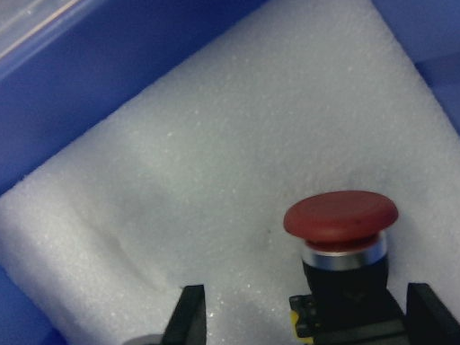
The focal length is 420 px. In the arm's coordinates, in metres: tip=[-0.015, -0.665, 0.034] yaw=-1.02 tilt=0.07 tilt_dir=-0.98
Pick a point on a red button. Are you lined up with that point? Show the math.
Red button: at (336, 217)
Going straight down, the gripper lands at: (302, 301)
Offset right in the image ≈ 0.007 m
Offset up in the image ≈ 0.039 m
Image right, in the arm's axes = (cos(yaw), sin(yaw)) = (cos(-1.02), sin(-1.02)) = (0.523, -0.852)
Image up, in the arm's axes = (-sin(yaw), cos(yaw)) = (0.852, 0.523)
Move = offset right · image right + offset up · image up = 0.007 · (0.523, -0.852) + 0.039 · (0.852, 0.523) = (0.037, 0.014) m
Goal = tip + move = (-0.015, -0.665) + (0.037, 0.014) = (0.022, -0.651) m
Length of the move = √(0.037² + 0.014²) = 0.040 m
Lined up (within 0.02 m)? 0.040 ≥ 0.02, so no
